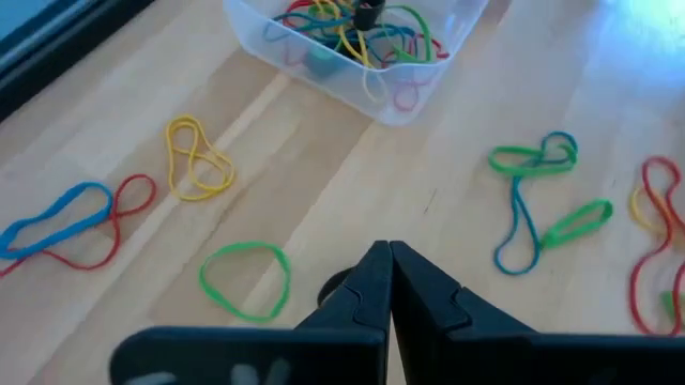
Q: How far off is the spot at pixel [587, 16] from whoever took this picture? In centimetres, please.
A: 36.0
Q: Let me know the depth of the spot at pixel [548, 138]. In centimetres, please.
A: 29.7
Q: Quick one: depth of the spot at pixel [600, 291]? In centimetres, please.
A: 24.9
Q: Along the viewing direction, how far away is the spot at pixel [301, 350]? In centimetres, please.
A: 3.5
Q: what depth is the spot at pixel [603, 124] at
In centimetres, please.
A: 30.7
